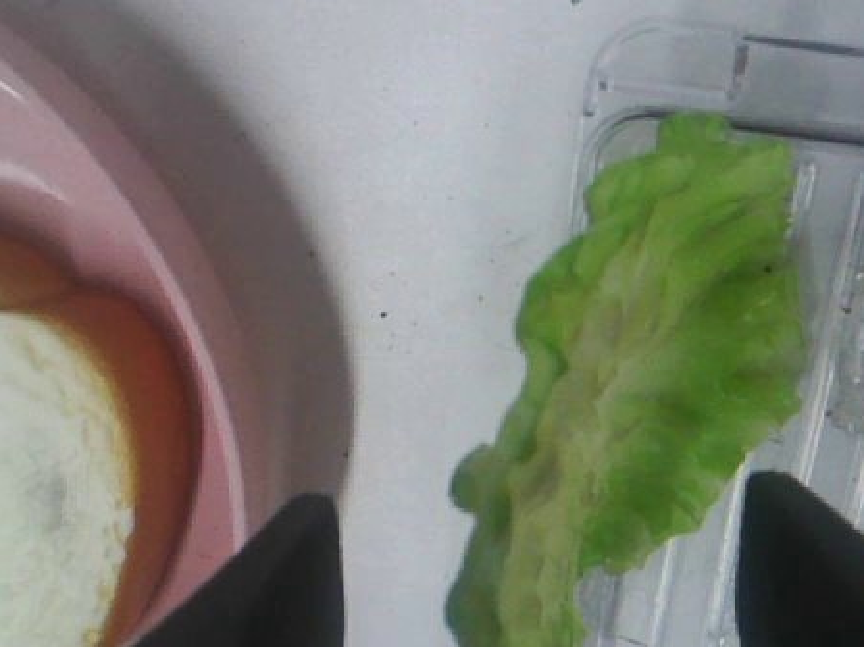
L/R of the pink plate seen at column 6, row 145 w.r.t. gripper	Left
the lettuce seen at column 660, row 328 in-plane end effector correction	2.7 centimetres to the right, 0.5 centimetres up
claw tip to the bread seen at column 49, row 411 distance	11.3 centimetres
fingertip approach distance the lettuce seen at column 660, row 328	6.1 centimetres
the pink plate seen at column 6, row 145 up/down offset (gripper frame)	3.3 centimetres up
